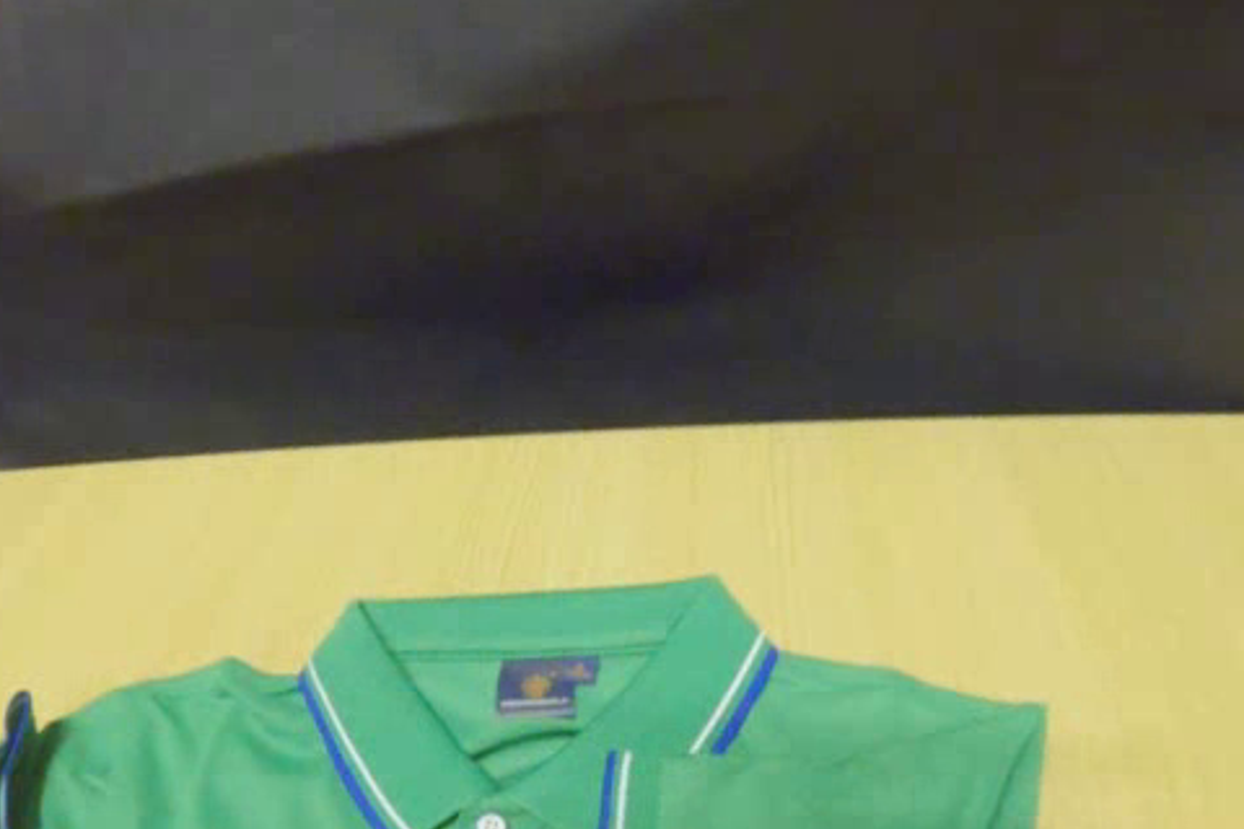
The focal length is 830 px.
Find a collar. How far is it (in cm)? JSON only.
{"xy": [415, 781], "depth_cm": 25.9}
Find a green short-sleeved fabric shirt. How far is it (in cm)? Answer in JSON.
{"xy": [566, 747], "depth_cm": 26.7}
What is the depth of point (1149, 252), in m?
0.329
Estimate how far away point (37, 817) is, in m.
0.250
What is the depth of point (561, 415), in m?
0.478
